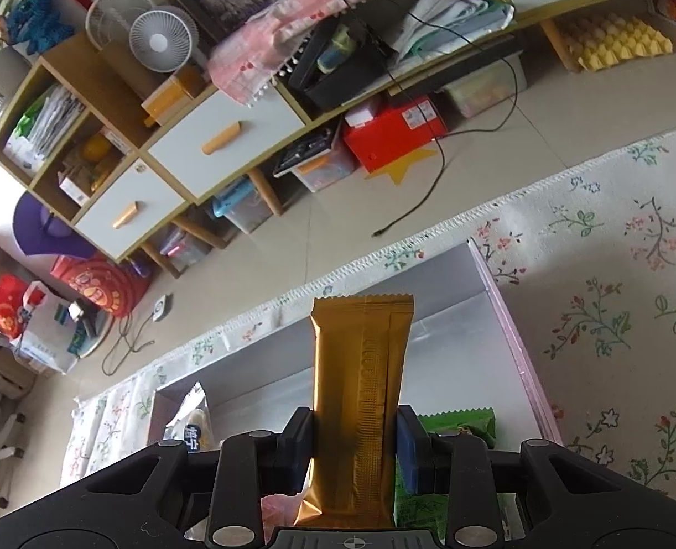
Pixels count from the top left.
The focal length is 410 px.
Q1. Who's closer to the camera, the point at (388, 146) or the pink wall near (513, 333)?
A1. the pink wall near (513, 333)

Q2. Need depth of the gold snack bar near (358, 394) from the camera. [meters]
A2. ~0.120 m

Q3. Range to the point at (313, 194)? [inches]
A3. ~43.2 in

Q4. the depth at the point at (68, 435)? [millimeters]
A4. ~1244 mm

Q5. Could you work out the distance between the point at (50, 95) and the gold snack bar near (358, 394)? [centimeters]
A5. ~111.9 cm

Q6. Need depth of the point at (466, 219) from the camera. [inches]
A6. ~11.0 in

